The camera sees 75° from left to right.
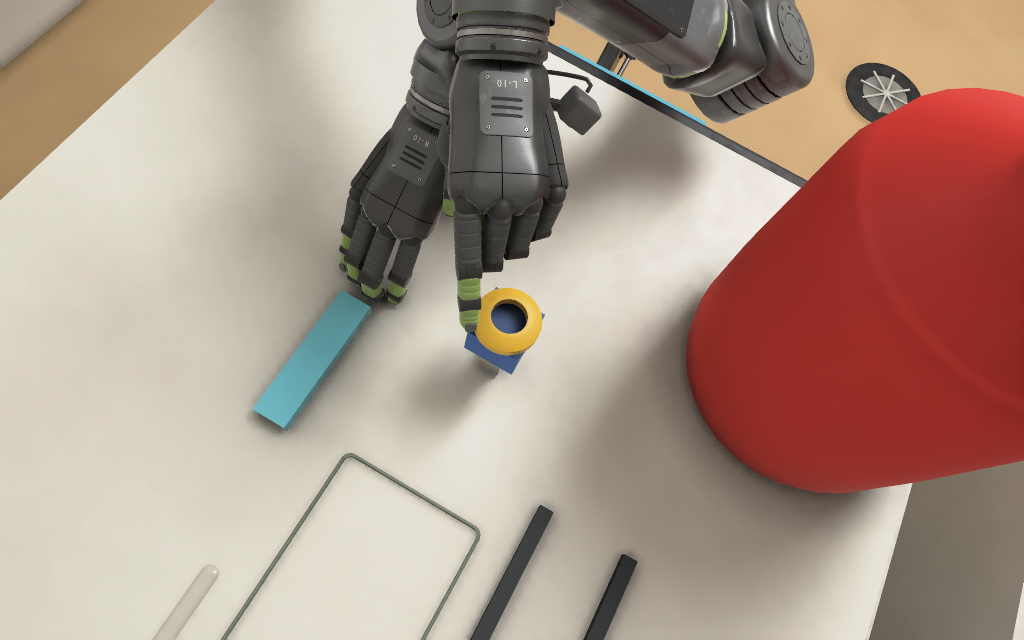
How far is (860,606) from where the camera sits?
0.56 metres

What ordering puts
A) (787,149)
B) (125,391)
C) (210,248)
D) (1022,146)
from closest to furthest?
(1022,146)
(125,391)
(210,248)
(787,149)

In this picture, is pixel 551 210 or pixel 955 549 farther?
pixel 955 549

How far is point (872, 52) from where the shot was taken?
2.19 meters

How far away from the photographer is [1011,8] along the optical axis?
2.37 m

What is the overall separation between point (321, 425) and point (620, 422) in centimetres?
25.6

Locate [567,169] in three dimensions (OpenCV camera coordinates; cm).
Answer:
(5.7, -15.4, 68.3)

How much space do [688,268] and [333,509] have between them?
0.40m

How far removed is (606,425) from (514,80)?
1.013 feet

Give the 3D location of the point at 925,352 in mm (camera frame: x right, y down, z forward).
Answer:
(221, 17, 359)

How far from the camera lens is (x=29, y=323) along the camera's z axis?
55.1 centimetres

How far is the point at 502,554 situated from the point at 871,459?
281 mm

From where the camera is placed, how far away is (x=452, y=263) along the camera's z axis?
626mm

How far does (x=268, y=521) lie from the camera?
0.52 meters

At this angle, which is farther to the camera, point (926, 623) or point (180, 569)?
point (926, 623)

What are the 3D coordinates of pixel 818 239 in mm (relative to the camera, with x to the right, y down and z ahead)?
(186, -49, 406)

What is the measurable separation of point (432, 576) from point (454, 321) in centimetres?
21.5

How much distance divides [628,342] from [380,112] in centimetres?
33.8

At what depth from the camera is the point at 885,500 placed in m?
0.60

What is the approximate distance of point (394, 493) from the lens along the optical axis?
1.781 ft

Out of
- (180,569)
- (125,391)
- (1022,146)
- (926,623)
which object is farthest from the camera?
(926,623)

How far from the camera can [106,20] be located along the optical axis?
71.54 inches

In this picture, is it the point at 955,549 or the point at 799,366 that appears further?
the point at 955,549
